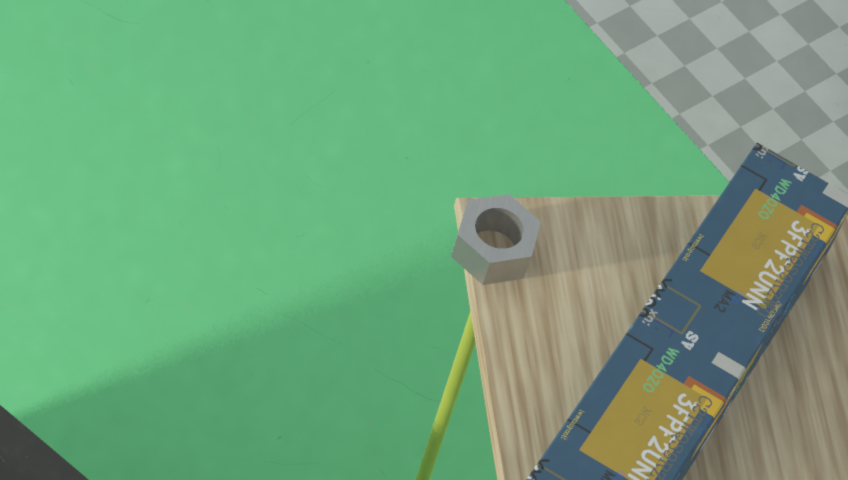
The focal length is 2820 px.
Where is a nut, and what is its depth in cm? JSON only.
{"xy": [500, 221], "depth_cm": 118.9}
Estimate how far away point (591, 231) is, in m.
1.204
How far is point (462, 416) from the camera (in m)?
1.472
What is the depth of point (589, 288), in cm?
118.7
